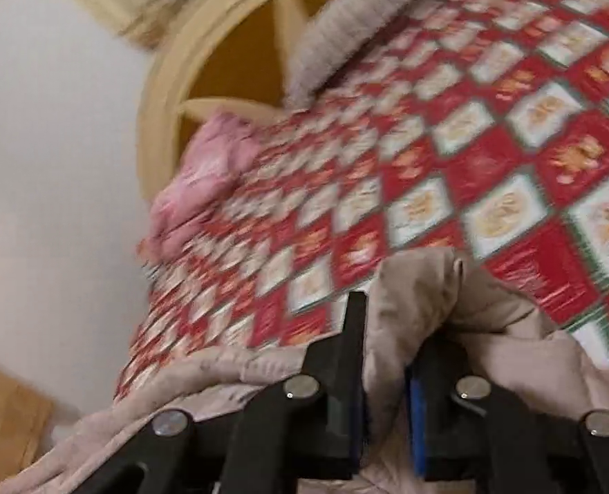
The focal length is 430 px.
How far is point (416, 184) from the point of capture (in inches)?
20.28

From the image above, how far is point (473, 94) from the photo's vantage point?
1.718 ft

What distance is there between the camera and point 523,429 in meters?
0.06

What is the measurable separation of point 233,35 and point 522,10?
1090 mm

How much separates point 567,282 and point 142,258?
1.98 metres

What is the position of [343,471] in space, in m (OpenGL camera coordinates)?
(0.005, -0.041, -0.069)

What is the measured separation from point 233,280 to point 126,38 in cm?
120.4

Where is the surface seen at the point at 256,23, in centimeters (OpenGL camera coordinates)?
(-19.5, 76.8, -133.1)

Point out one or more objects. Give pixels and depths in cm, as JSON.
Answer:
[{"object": "coat", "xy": [413, 315], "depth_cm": 9.2}]

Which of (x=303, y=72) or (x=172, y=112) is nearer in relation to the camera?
(x=303, y=72)

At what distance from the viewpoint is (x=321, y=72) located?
1.10 m

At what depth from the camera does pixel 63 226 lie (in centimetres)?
201.9

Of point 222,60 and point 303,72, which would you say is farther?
point 222,60

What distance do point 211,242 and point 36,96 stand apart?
1335 millimetres

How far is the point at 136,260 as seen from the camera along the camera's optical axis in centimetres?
222.7

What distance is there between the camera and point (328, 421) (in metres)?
0.08

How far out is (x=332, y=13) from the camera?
1.04m

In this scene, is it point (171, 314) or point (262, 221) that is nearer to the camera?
point (262, 221)
